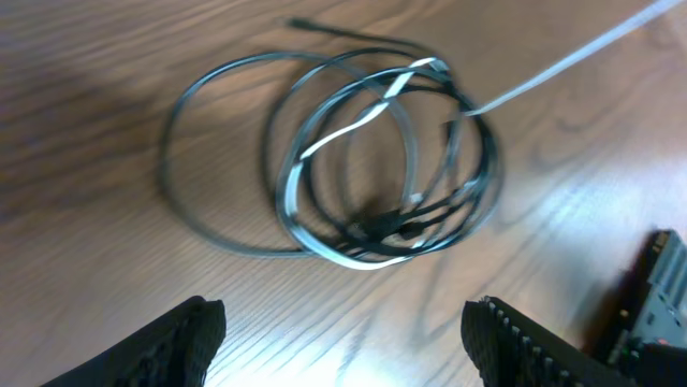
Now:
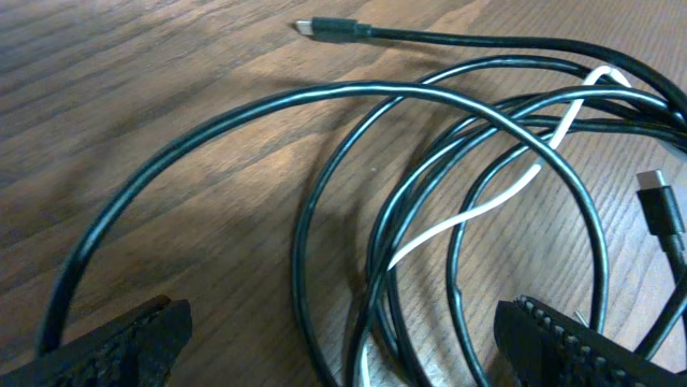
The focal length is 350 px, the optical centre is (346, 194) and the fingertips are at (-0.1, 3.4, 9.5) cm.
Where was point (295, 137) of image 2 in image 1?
[273, 79]
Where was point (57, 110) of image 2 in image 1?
[156, 50]
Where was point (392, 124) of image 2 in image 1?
[326, 79]
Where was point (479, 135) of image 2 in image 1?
[361, 89]
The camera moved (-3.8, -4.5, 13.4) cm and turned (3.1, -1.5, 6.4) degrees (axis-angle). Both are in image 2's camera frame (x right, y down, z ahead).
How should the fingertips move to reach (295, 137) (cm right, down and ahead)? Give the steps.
In image 1: (273, 79)
Lens distortion: small
With the camera's turn undone = (273, 79) rotated by (-3.1, 1.5, -6.4) degrees = (273, 108)
Parallax in y = 108 - 137 = -29 px
Pixels from centre = 108 - 194 = -86 px
Depth = (focal length · move down - pixels from centre · move ahead) / parallax = (350 · (-4.5) - (-86) · 13.4) / (-29) = (-1575 - (-1152.4)) / (-29) = -422.6 / (-29) = 14.6 cm
Right of the camera = (x - centre x) · depth / focal length = (295 - 346) · 14.6 / 350 = -2.1 cm
Down from the camera = (y - centre y) · depth / focal length = (137 - 194) · 14.6 / 350 = -2.4 cm
Offset = (right, down, depth) - fingertips = (-2.1, -2.4, 14.6) - (-0.1, 3.4, 9.5) = (-2.0, -5.8, 5.1) cm
Between the fingers? no
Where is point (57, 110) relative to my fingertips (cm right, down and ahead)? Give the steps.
In image 1: (156, 50)
Lens distortion: small
With the camera's turn undone = (156, 50) rotated by (-3.1, 1.5, -6.4) degrees = (158, 94)
Parallax in x = 158 - 57 = 101 px
Pixels from centre = 158 - 346 = -188 px
Depth = (focal length · move right - pixels from centre · move ahead) / parallax = (350 · (-3.8) - (-188) · 13.4) / 101 = (-1330 - (-2519.2)) / 101 = 1189.2 / 101 = 11.8 cm
Right of the camera ≈ -9.9 cm
Down from the camera ≈ -2.9 cm
Offset = (right, down, depth) - fingertips = (-9.9, -2.9, 11.8) - (-0.1, 3.4, 9.5) = (-9.8, -6.3, 2.3) cm
Between the fingers? no
